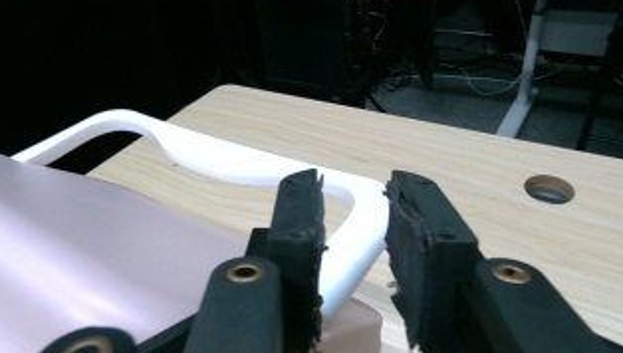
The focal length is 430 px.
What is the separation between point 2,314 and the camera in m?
0.093

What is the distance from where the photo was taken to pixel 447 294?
77mm

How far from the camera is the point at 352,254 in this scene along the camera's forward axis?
0.389ft

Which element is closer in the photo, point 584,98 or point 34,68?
point 34,68

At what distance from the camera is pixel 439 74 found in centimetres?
202.1

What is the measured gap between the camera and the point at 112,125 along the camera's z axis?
0.255 meters

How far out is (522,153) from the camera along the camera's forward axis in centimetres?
51.5

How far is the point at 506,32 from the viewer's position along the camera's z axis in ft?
6.347

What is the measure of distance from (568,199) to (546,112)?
1411 mm

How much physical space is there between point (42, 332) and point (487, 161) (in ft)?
1.643

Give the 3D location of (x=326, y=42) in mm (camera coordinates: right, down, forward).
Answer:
(58, -520, 1675)

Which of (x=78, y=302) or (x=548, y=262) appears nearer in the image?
(x=78, y=302)

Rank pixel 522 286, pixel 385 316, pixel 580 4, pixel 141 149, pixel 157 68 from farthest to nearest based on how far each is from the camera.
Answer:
pixel 580 4 → pixel 157 68 → pixel 141 149 → pixel 385 316 → pixel 522 286

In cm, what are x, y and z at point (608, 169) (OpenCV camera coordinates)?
(33.1, -0.8, 47.4)

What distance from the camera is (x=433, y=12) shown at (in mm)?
1481

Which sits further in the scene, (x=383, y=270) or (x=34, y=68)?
(x=34, y=68)

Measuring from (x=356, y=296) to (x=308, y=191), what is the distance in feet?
1.010

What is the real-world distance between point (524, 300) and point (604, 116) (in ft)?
6.288

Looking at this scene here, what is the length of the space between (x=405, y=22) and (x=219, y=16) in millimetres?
796

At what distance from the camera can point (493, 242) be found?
1.353 feet

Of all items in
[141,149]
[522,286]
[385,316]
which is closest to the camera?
[522,286]

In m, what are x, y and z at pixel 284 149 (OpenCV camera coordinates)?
(-0.036, -0.036, 0.582)
